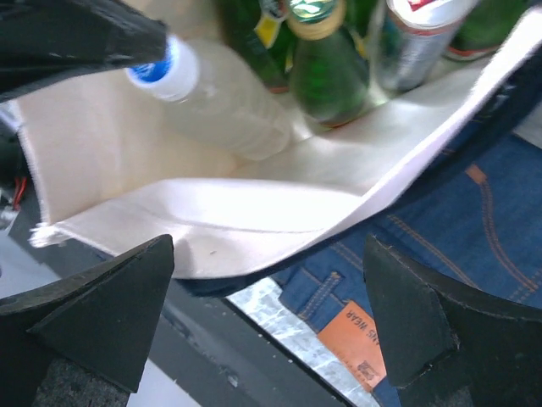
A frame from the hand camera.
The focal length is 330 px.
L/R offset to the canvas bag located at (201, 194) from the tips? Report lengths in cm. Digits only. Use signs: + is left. +3.1
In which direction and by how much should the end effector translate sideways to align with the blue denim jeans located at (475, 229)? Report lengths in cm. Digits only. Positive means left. -18.0
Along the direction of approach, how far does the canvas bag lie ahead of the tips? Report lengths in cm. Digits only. 2.4
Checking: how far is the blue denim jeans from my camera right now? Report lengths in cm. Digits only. 29.2
